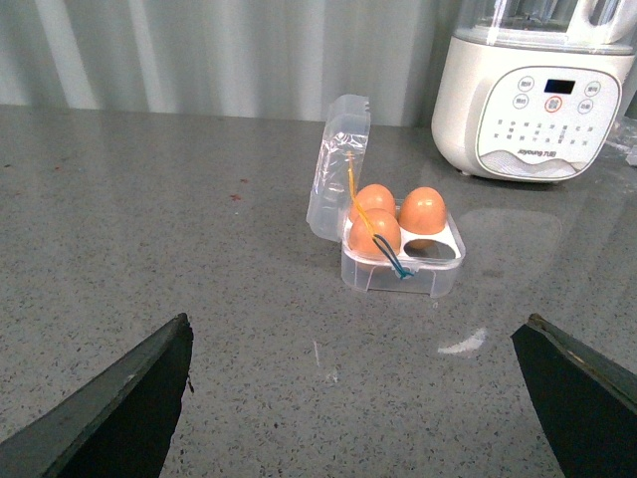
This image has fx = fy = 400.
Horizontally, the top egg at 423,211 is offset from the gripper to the right.
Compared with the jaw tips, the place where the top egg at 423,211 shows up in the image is higher.
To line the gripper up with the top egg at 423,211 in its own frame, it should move 8.1 centimeters right and 7.5 centimeters down.
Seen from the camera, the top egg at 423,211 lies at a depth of 33.8 centimeters.
